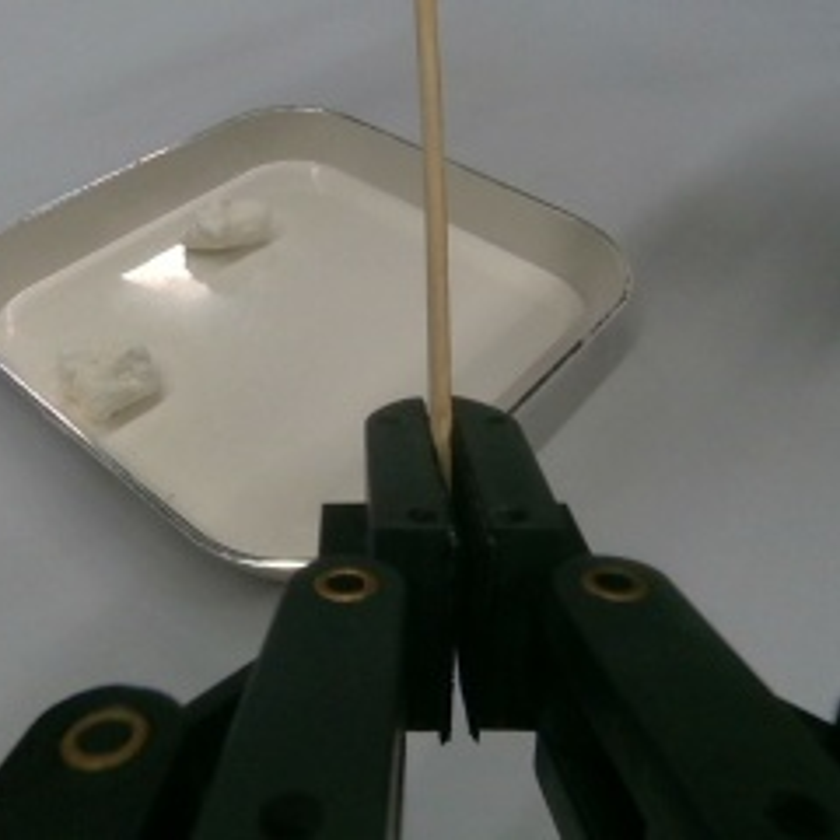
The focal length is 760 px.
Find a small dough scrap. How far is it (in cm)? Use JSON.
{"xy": [106, 376], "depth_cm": 18.7}
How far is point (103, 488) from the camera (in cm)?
18.1
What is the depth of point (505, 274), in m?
0.235
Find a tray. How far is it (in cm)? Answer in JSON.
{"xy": [278, 323], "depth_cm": 21.8}
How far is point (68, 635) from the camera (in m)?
0.156
